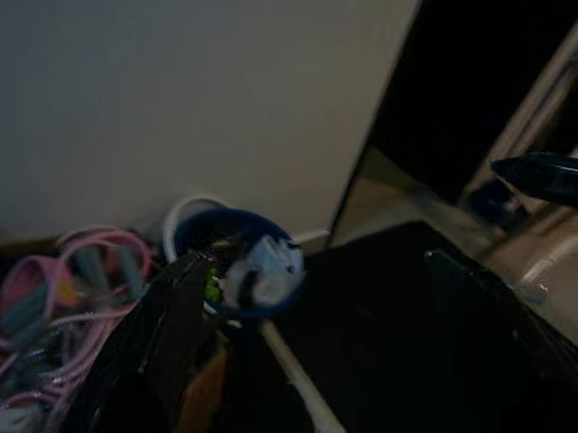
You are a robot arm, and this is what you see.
Depth-wise, of the spot at (220, 277) and the spot at (150, 389), the nearer is the spot at (150, 389).
A string stretched from the spot at (222, 196) to the spot at (340, 207) would measure 481 mm.
In the comparison between the spot at (222, 196) and the spot at (340, 207), the closer to the camera is the spot at (222, 196).
The estimated depth of the spot at (107, 360) from the camera is 70 mm.
